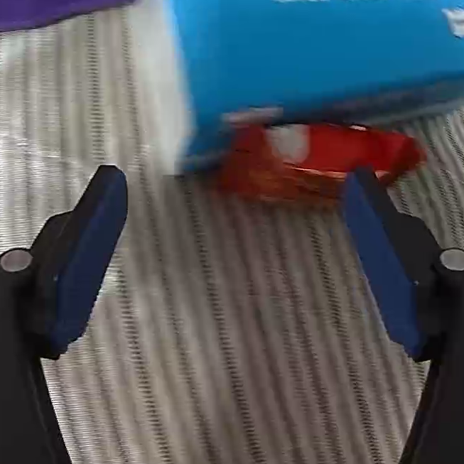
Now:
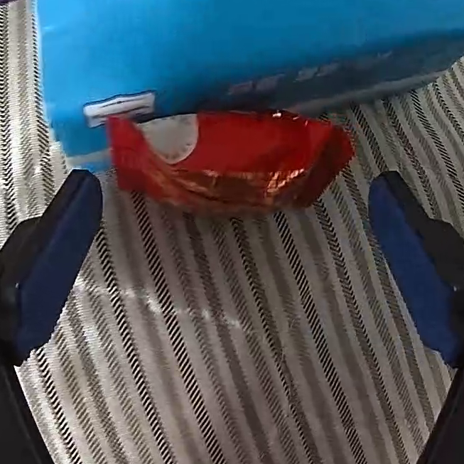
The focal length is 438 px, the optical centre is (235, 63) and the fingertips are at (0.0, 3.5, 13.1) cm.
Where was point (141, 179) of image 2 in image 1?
[242, 178]
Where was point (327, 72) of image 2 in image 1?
[396, 97]
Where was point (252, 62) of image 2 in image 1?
[344, 86]
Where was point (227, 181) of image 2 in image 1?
[325, 180]
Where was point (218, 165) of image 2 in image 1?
[322, 166]
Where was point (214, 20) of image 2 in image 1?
[319, 51]
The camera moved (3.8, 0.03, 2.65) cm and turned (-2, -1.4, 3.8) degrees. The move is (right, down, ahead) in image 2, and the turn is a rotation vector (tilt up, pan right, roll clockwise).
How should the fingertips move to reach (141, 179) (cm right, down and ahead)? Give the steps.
Same point in image 1: (242, 178)
Lens distortion: small
With the camera's turn undone = (242, 178) rotated by (2, 1.4, -3.8) degrees = (260, 161)
Disparity in x = 260 − 141 = 119 px
Pixels from centre = 260 − 235 = 25 px
Depth = (focal length × move right − pixels from centre × move ahead) ÷ disparity = (438 × 3.8 − 25 × 2.65) ÷ 119 = (1664.4 − 66.25) ÷ 119 = 1598.15 ÷ 119 = 13.4 cm
Right of the camera ≈ -3.0 cm
Down from the camera ≈ 3.7 cm
From the fingertips = (right, down, depth) − fingertips = (-3.0, 3.7, 13.4) − (0.0, 3.5, 13.1) = (-3.0, 0.2, 0.3) cm
Would the fingertips close on that exact spot? maybe
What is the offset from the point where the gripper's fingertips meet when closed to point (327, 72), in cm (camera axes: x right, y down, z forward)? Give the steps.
Same point in image 1: (396, 97)
Lens distortion: too large to triangulate
Depth ≈ 13.1 cm
Right of the camera = (x − centre x) × depth ÷ focal length = (327 − 235) × 13.1 ÷ 438 = 2.8 cm
Down from the camera = (y − centre y) × depth ÷ focal length = (72 − 63) × 13.1 ÷ 438 = 0.3 cm
From the fingertips = (right, down, depth) − fingertips = (2.8, 0.3, 13.1) − (0.0, 3.5, 13.1) = (2.8, -3.2, 0.0) cm
Would the fingertips close on that exact spot? no
